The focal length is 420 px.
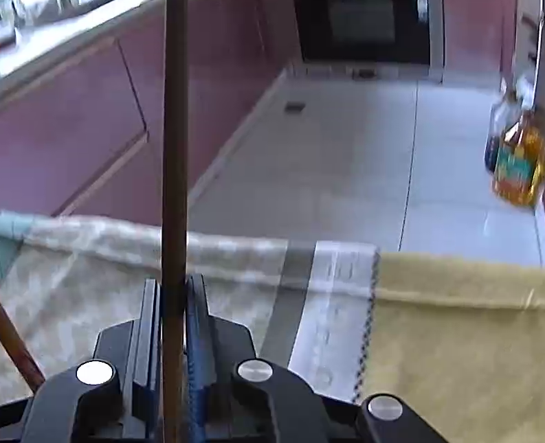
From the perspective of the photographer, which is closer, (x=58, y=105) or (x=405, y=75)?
(x=58, y=105)

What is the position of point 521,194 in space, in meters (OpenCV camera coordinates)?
(0.925, -0.077, 1.350)

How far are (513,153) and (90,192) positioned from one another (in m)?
1.367

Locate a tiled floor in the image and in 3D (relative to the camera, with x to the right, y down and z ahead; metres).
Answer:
[359, 153], at (0.375, -0.277, 1.749)

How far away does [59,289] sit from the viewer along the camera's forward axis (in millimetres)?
337

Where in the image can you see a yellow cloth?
(531, 345)

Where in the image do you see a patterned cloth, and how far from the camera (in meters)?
(98, 263), 0.354 meters

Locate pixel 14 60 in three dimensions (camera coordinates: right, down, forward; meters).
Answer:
(-0.573, -0.368, 0.777)

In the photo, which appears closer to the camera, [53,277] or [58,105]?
[53,277]

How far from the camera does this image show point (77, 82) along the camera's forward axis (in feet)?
2.971

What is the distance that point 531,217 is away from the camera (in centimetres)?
134.2

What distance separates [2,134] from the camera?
0.726 meters

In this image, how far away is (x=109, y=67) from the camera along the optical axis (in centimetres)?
100.9

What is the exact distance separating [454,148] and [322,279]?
63.07 inches

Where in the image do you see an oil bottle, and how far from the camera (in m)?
[522, 160], 1.289 m

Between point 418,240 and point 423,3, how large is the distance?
128.3 centimetres

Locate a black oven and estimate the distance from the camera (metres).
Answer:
[363, 9], 1.998 metres

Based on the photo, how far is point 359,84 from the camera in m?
2.224

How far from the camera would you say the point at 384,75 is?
2.207m

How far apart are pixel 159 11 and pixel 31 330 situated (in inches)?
45.83

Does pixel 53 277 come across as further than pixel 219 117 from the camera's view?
No

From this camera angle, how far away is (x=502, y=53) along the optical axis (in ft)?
6.165
